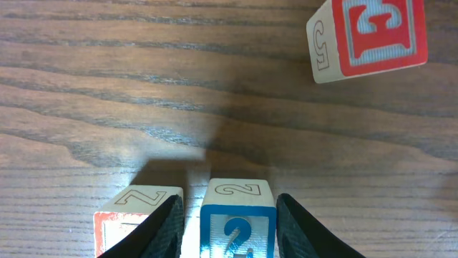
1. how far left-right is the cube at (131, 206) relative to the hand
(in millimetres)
40 left
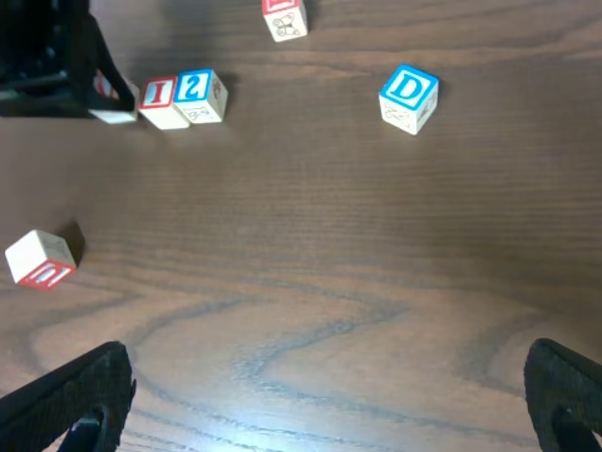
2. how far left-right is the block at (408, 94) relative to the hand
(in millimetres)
56 right
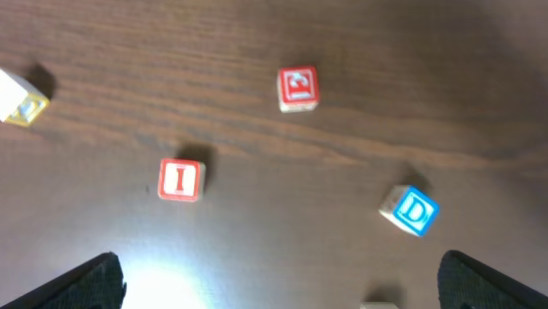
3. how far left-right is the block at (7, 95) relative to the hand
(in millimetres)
212 left
